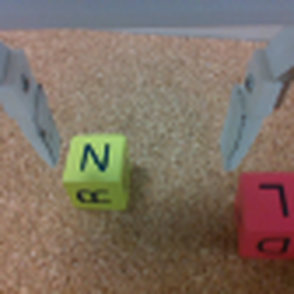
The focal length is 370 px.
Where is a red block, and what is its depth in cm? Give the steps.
Location: (267, 215)
Edges: (264, 173), (264, 257)
Apparent size = 257 - 173 = 84 px
Physical size ~ 4.6 cm
Distance from the camera = focal length * physical size / apparent size = 370 * 4.6 / 84 = 20.3 cm
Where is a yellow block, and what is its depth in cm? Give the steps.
Location: (99, 173)
Edges: (96, 134), (96, 208)
Apparent size = 208 - 134 = 74 px
Physical size ~ 4.6 cm
Distance from the camera = focal length * physical size / apparent size = 370 * 4.6 / 74 = 23.0 cm
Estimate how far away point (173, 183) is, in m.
0.249
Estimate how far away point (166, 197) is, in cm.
24.3
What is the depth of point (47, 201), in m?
0.248
